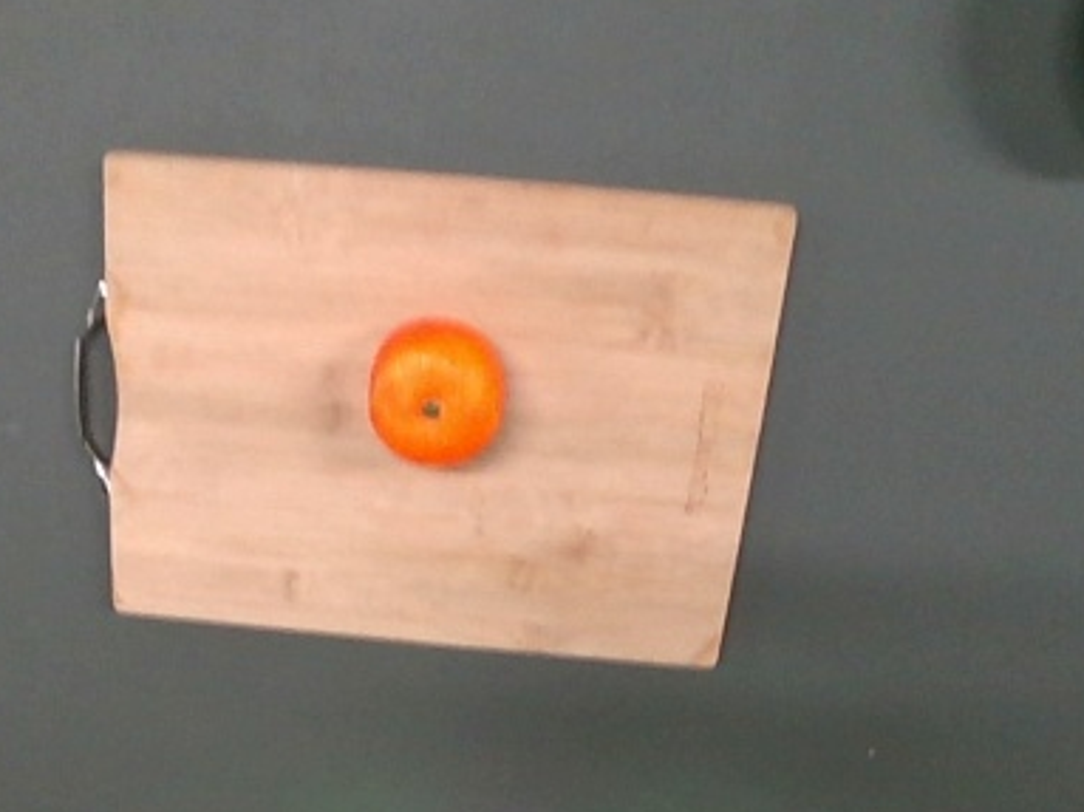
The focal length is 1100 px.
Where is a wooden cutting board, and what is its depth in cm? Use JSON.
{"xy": [258, 278], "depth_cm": 53.7}
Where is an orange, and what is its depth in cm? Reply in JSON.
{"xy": [434, 377], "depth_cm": 49.2}
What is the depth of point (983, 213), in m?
0.518
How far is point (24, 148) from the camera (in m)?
0.533
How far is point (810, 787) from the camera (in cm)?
62.1
